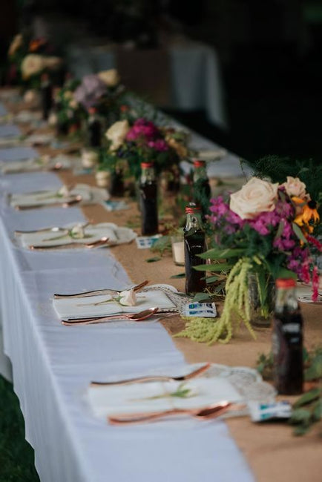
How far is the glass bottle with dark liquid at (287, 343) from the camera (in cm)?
233.5
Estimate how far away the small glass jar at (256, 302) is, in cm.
285.2
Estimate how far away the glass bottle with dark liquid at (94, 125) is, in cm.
593.8
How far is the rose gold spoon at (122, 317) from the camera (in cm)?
298.8
